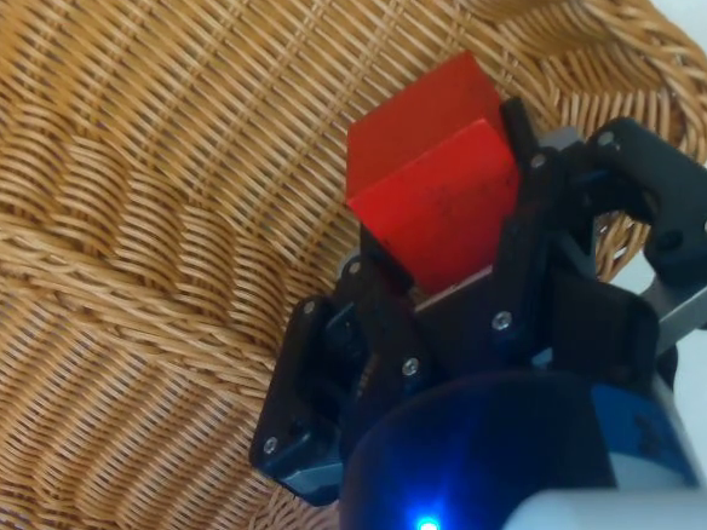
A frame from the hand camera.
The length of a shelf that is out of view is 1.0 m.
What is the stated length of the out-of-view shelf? 1.0 m
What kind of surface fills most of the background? It is a tan, woven wicker surface.
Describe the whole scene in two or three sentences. A black robotic gripper holds a red block between its fingers. Behind it is tan woven wickerwork with a raised, braided ridge running across it. A blue light glows on the gripper near the bottom of the photo.
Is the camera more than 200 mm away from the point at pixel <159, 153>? yes
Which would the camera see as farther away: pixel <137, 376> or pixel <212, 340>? pixel <137, 376>
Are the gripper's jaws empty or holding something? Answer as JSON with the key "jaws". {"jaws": "holding something"}
